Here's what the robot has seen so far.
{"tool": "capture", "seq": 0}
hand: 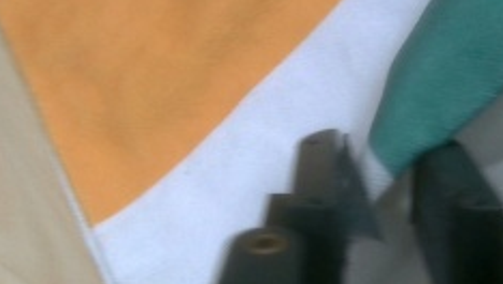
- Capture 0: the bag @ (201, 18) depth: 192 mm.
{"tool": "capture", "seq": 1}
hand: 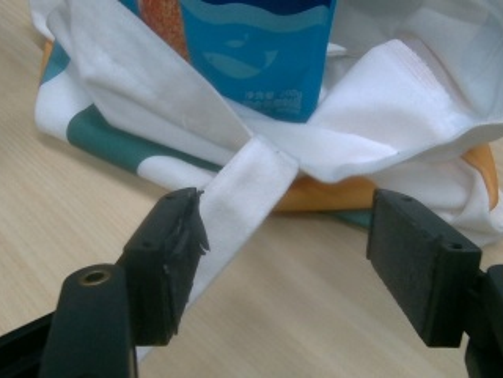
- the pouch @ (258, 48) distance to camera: 182 mm.
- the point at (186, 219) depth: 85 mm.
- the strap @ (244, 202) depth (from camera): 121 mm.
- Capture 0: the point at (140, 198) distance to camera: 165 mm.
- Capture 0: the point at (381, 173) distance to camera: 92 mm.
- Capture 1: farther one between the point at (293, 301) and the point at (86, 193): The point at (86, 193).
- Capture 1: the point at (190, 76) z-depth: 163 mm.
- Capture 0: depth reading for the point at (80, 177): 174 mm.
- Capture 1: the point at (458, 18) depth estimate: 221 mm.
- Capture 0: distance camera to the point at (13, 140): 188 mm.
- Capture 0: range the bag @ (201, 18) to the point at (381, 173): 123 mm.
